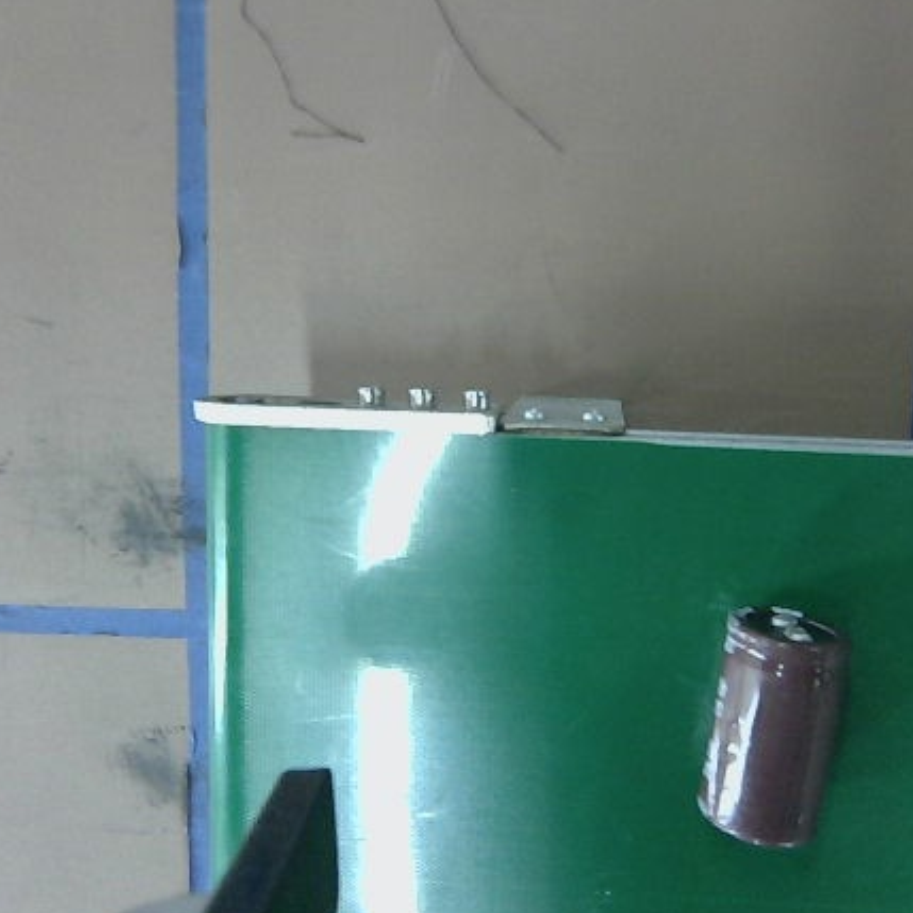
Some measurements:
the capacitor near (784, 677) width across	1.2 in
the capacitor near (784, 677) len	2.4 in
